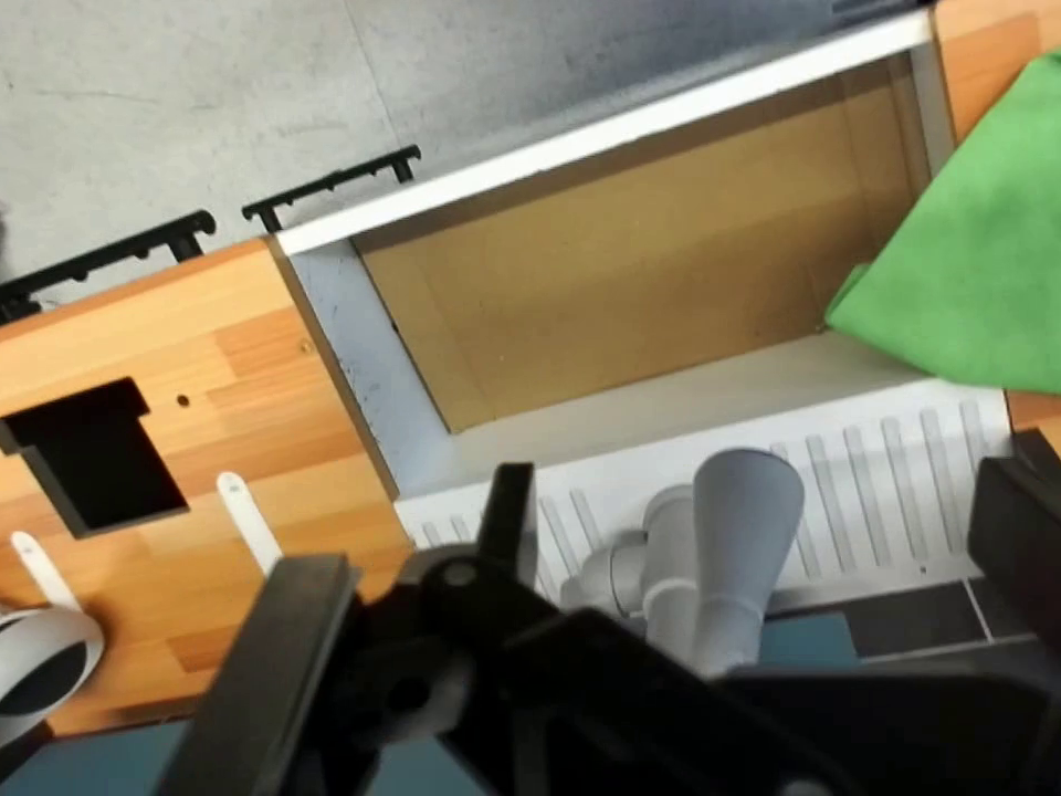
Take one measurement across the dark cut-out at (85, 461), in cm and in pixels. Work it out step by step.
Physical size ≈ 9.3 cm
Opposite edges: (65, 397), (108, 531)
Apparent size = sqrt((108 - 65)^2 + (531 - 397)^2) = 141 px
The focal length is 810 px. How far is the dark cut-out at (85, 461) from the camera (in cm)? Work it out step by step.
Distance = focal length * physical size / apparent size = 810 * 9.3 / 141 = 53.4 cm
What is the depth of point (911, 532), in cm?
42.0
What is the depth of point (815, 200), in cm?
45.0
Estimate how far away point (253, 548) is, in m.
0.51
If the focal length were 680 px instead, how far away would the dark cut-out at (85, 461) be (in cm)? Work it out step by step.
Distance = focal length * physical size / apparent size = 680 * 9.3 / 141 = 44.9 cm
